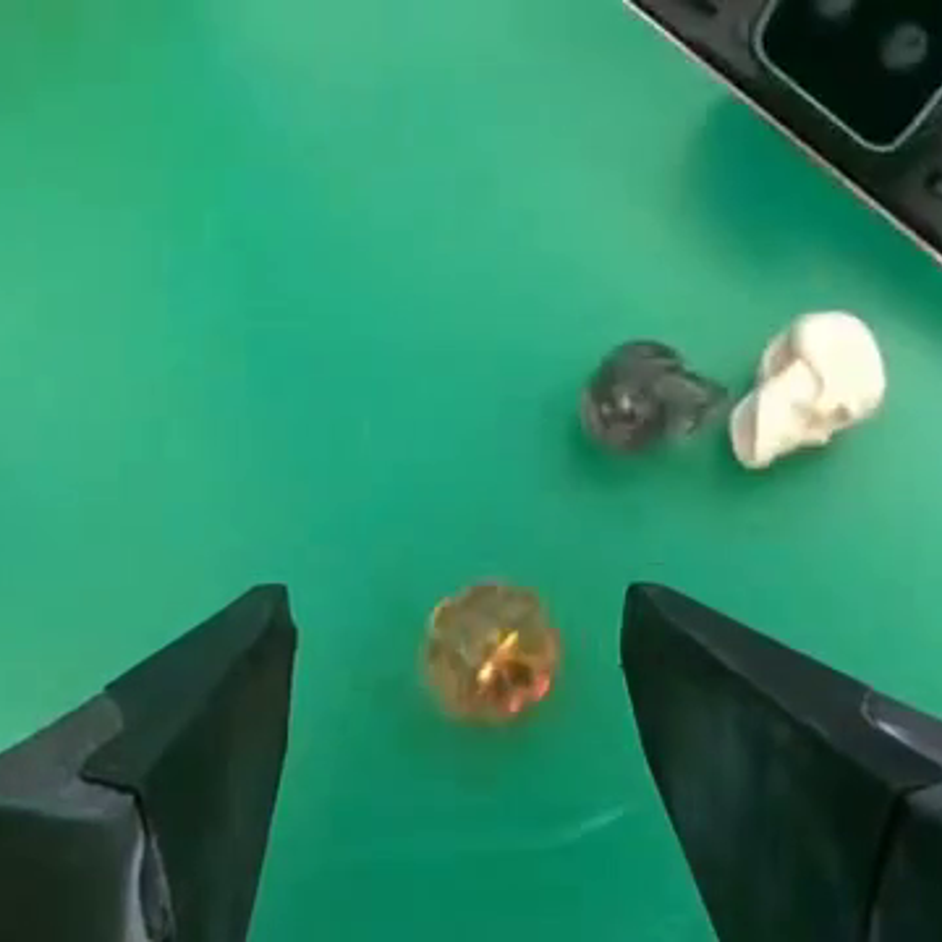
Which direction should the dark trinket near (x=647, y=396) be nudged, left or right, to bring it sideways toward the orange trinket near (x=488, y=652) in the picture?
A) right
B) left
B
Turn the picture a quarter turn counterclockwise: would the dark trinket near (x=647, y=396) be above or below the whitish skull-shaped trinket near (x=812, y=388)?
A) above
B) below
B
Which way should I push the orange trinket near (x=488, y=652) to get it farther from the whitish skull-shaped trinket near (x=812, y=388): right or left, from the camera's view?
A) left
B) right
A
